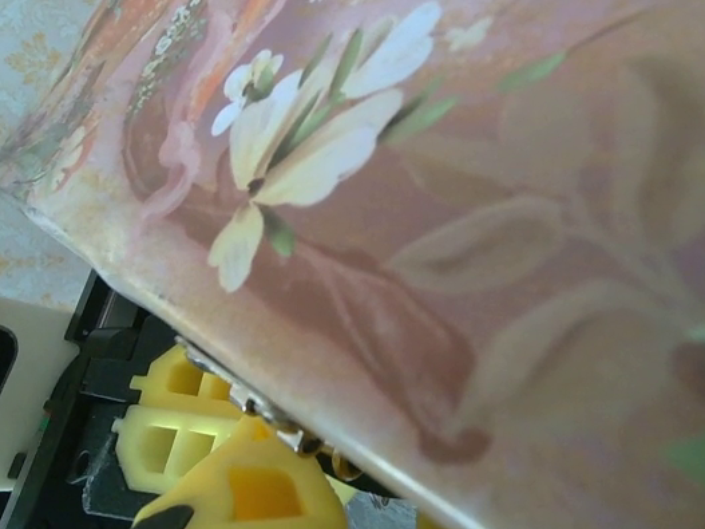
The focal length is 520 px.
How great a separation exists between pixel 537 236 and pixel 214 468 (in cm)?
5.3

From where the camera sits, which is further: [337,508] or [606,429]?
[337,508]

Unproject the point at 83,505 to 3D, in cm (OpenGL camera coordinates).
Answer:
(-7.2, -6.5, -14.6)

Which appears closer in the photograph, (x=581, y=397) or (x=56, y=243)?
(x=581, y=397)

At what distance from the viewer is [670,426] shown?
43mm

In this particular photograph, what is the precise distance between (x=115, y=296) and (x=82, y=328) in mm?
14

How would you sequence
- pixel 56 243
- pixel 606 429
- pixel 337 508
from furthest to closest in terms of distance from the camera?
pixel 56 243
pixel 337 508
pixel 606 429

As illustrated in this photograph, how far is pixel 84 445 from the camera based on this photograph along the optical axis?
0.471ft

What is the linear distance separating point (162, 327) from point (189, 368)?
1.5 cm

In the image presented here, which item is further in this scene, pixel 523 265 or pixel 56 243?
pixel 56 243

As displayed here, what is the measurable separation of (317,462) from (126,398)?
0.272 feet

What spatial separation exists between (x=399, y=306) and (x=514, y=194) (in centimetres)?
1.8

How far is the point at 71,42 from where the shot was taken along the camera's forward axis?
54.0 cm

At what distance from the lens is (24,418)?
14.9cm

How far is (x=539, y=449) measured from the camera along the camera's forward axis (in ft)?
0.155

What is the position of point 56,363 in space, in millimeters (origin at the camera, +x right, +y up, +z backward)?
(-87, -29, -160)

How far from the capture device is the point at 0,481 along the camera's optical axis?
0.479 ft

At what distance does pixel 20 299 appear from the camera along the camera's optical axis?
2.002ft

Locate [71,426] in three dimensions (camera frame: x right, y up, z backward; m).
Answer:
(-0.075, -0.043, -0.145)

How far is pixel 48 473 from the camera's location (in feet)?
0.462

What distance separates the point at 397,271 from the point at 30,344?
13.0 cm

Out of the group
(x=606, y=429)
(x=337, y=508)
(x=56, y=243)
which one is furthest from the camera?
(x=56, y=243)

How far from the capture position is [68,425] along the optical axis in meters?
0.144
